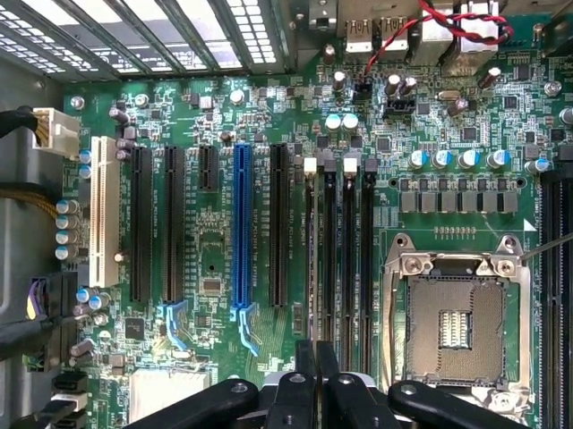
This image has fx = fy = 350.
**How far back from the lens is pixel (51, 318)? Reply in plain English.**
Roughly 19.3 cm.

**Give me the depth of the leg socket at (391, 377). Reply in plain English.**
I'd need a view that shows the leg socket, and this one doesn't.

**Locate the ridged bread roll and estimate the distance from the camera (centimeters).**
No ridged bread roll in view, so I can't say.

**Find the processor socket. Give the pixel, then the depth in centimeters.**
(452, 323), 18.9 cm

**Distance of pixel (429, 54) relative to pixel (261, 184)? Reply in plain English.**
Looks like 11.2 cm.

